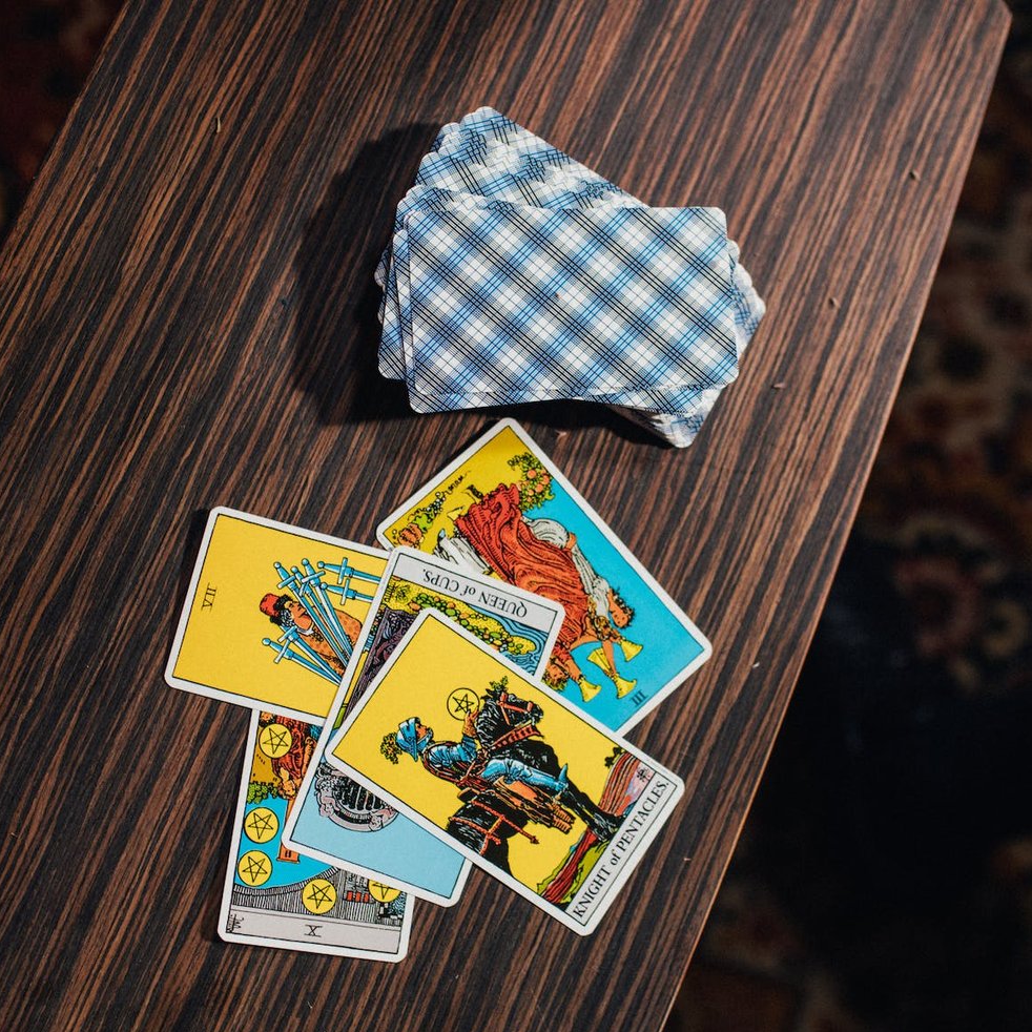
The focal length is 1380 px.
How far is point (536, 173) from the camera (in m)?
0.505
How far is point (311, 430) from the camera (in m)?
0.515
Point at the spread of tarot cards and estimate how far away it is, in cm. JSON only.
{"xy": [434, 703], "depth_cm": 51.8}
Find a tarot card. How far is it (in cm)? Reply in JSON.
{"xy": [507, 772], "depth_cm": 51.9}
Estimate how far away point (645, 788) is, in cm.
51.7
